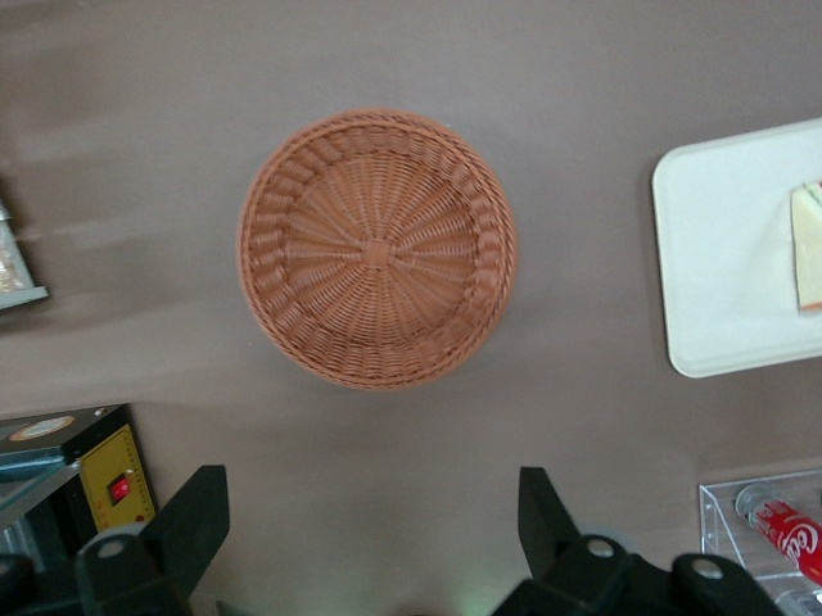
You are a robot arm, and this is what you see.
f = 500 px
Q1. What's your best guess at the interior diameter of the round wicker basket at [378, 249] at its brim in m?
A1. about 0.27 metres

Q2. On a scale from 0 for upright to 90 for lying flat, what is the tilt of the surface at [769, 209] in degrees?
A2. about 90°

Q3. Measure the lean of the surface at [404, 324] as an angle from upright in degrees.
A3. about 88°

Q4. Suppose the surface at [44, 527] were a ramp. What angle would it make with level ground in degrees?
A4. about 33°

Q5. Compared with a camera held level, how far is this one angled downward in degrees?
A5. about 79°

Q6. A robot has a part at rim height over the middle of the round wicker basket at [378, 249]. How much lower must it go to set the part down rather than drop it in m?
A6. about 0.05 metres

